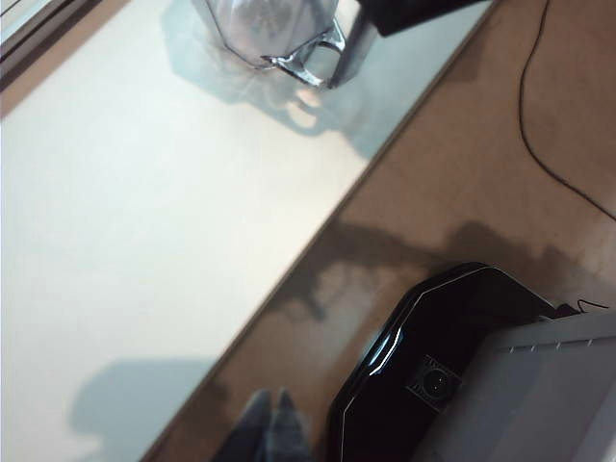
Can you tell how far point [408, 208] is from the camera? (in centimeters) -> Around 96.5 centimeters
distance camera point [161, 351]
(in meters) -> Around 0.198 meters
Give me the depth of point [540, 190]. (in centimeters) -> Around 98.7 centimeters
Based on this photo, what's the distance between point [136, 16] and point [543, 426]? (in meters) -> Around 0.501 meters
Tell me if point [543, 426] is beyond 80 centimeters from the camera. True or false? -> False
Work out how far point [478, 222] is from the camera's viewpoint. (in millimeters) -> Around 965 millimeters
